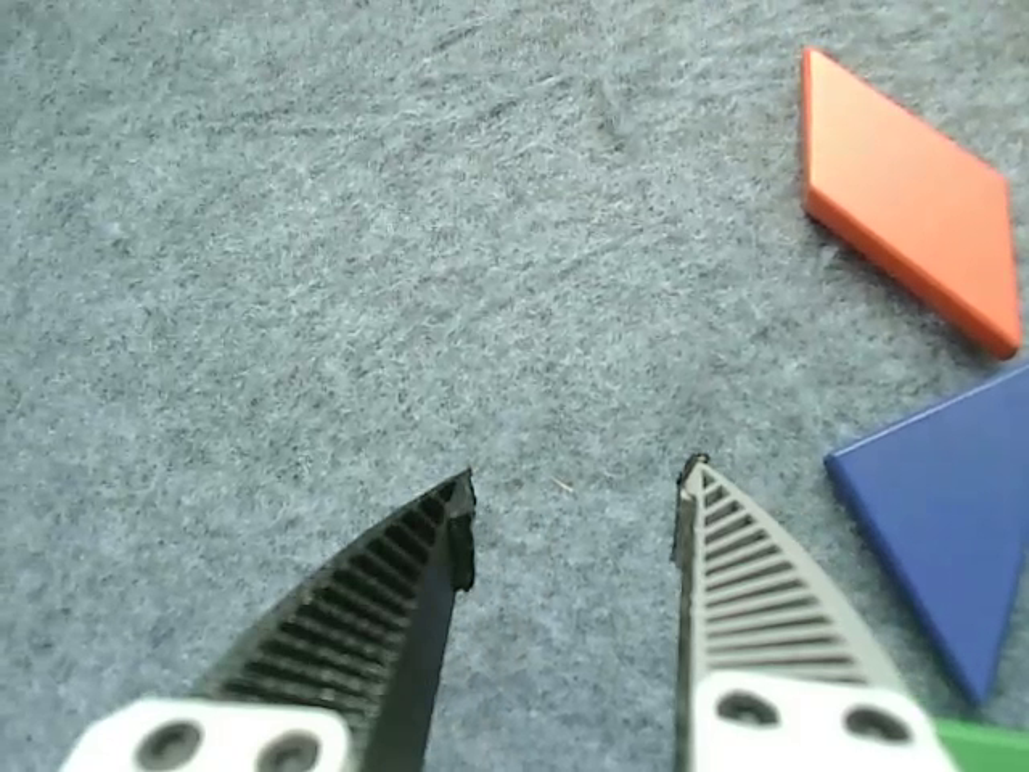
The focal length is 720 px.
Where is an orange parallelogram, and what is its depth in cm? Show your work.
Location: (907, 193)
Opposite edges: (865, 258), (954, 142)
Span in pixels = √((954 - 865)² + (258 - 142)²) = 146 px
True span ≈ 2.7 cm
Distance = focal length × true span / span in pixels = 720 × 2.7 / 146 = 13.3 cm
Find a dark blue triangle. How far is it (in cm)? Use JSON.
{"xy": [951, 515], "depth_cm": 12.6}
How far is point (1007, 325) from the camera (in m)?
0.130
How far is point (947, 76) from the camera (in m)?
0.154
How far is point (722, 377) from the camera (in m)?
0.150
